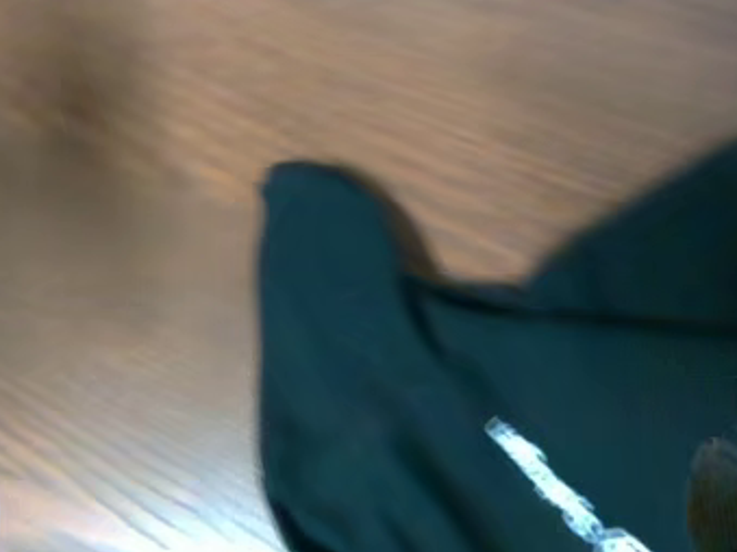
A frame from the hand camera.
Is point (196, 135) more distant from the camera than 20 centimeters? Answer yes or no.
Yes.
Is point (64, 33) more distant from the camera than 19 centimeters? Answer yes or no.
Yes.
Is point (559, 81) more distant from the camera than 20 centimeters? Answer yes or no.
Yes.
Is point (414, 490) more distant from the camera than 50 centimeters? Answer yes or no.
No.
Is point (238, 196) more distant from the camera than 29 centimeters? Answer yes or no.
Yes.
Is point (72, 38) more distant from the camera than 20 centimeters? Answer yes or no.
Yes.
